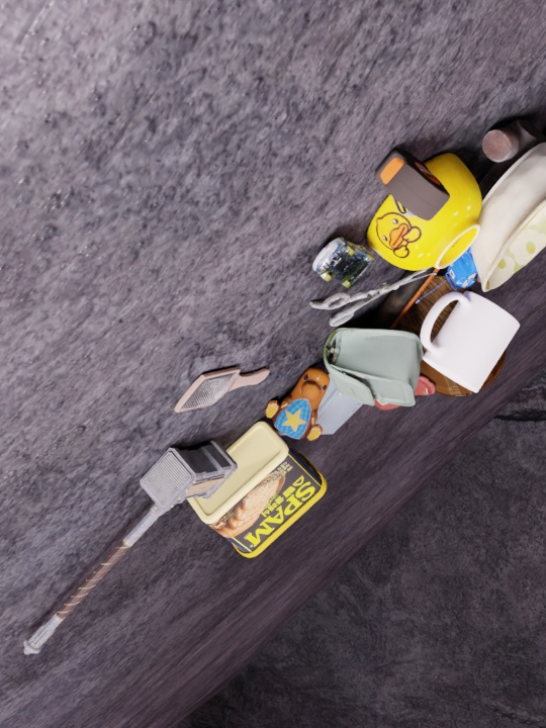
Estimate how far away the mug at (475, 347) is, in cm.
104.1
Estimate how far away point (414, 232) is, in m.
0.84
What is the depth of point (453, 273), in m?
1.00
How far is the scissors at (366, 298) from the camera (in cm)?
95.3
